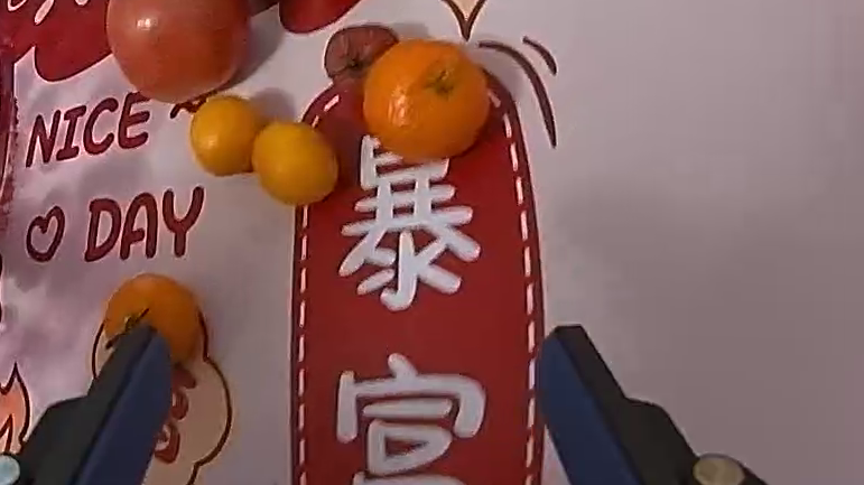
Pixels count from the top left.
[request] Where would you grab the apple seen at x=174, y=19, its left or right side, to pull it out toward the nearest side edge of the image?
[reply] left
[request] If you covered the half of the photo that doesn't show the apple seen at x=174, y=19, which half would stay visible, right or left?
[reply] left
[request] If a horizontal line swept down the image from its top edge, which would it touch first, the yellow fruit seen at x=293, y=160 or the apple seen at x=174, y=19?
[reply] the apple
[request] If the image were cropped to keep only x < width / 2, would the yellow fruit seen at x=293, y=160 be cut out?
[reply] no
